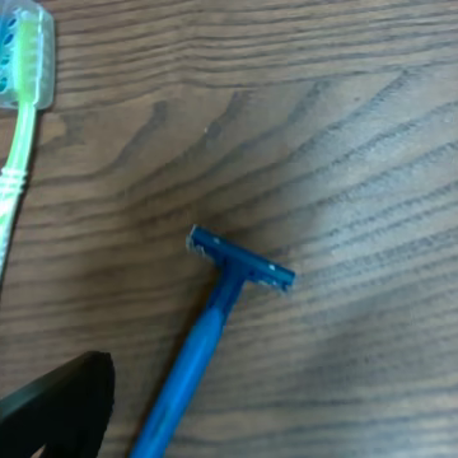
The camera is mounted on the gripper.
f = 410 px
What's the vertical misalignment between the gripper heading and the toothbrush at (9, 38), seen in the wrist cam in inches? Round it. Don't use digits.

Three inches up.

Along the gripper's pointing direction, how far is the fingertip plane from the toothbrush at (9, 38) in inches? Round it. Don't use digits.

Four inches.

What's the lateral misalignment of the toothbrush at (9, 38) relative to the jaws in inches? Round it. Don't use digits.

Four inches to the left.

